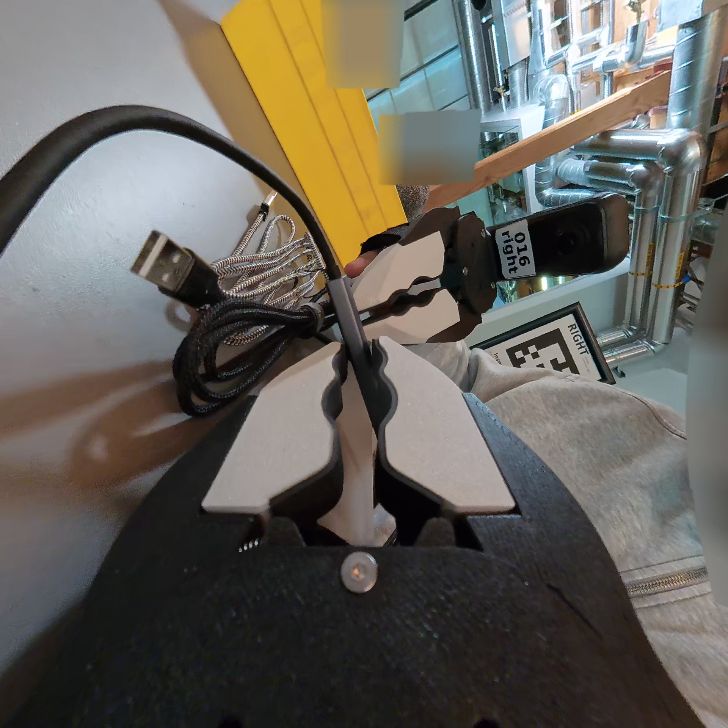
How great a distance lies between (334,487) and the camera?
2.88 inches

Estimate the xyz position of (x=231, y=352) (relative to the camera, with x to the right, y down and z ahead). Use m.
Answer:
(-0.058, -0.005, 0.134)

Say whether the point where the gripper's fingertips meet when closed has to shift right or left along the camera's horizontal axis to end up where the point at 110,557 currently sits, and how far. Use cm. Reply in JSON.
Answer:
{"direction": "left", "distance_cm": 4.5}

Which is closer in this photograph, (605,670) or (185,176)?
(605,670)

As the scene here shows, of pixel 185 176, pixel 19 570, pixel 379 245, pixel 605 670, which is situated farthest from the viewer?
pixel 379 245

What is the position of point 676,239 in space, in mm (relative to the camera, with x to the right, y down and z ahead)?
(2126, -846, 2080)

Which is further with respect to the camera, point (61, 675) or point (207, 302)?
point (207, 302)

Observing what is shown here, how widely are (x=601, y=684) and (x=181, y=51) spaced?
328 millimetres

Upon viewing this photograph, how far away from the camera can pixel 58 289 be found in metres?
0.09

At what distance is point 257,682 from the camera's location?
0.129 feet

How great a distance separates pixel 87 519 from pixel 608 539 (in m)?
0.34

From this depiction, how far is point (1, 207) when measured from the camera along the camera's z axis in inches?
1.85

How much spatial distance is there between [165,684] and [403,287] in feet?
0.57

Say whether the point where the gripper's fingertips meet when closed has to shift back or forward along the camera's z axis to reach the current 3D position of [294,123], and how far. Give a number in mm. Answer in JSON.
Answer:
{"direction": "forward", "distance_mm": 180}

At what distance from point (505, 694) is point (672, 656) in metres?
0.30

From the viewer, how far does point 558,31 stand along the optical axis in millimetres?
3320

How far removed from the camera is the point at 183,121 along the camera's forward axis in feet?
0.24

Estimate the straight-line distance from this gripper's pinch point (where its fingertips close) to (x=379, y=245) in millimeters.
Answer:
103

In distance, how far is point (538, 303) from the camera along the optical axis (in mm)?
2911

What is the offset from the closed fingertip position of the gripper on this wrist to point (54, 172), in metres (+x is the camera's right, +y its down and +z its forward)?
(-0.053, -0.024, -0.090)

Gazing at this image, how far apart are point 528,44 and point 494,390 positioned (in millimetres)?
5536

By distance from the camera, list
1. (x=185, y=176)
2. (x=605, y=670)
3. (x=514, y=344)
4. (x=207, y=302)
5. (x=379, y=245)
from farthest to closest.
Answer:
(x=514, y=344)
(x=379, y=245)
(x=185, y=176)
(x=207, y=302)
(x=605, y=670)

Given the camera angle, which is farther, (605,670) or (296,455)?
(296,455)

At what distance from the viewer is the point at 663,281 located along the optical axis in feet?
7.52

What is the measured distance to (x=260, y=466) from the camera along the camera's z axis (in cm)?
7.2

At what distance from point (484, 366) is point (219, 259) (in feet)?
1.26

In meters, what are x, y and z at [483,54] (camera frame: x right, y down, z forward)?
(1.819, -4.729, 4.660)
